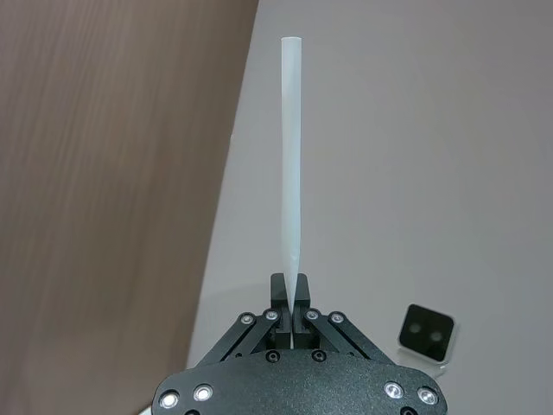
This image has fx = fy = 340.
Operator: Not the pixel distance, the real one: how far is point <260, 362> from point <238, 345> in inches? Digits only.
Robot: 0.9
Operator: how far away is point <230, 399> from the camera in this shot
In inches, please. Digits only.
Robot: 3.9
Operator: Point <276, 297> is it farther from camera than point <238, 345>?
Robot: yes
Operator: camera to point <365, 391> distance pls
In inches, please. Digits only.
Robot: 4.1
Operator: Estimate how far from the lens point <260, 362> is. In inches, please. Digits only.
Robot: 4.5
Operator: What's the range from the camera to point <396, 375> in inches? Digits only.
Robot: 4.2
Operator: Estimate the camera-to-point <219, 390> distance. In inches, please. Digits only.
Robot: 4.0
